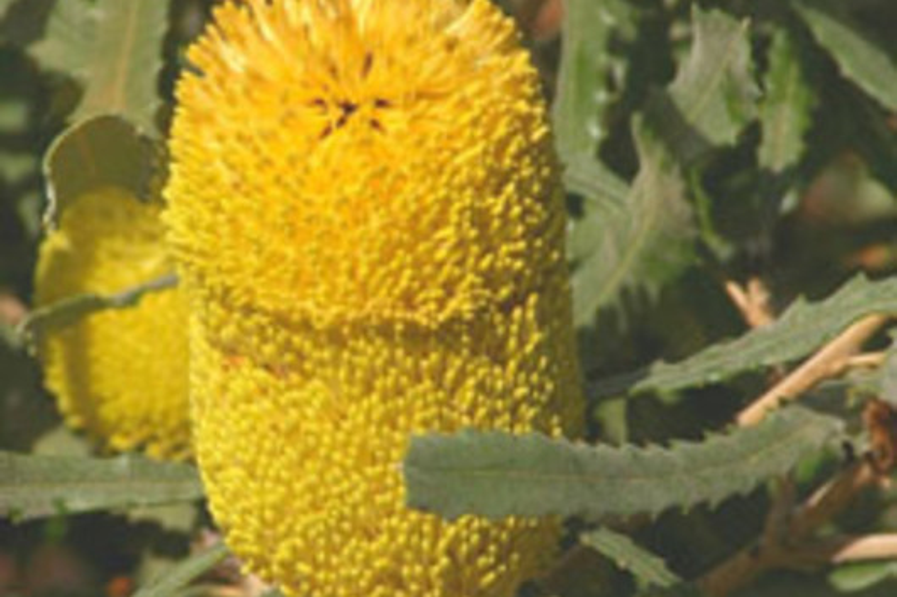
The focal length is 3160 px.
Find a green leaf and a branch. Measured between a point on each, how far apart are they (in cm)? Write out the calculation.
Green leaf: at (601, 469), depth ~ 64.4 cm
Branch: at (814, 369), depth ~ 73.8 cm
Difference across the image ~ 5.7 cm
Depth difference = 73.8 - 64.4 = 9.4 cm
Distance = sqrt(difference across the image**2 + depth difference**2) = sqrt(5.7**2 + 9.4**2) = 11.0 cm
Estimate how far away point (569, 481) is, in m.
0.638
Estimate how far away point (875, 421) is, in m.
0.694
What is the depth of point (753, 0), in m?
0.800
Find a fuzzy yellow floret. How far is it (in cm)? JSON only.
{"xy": [117, 344], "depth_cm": 80.3}
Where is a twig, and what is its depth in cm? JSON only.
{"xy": [792, 533], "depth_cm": 74.0}
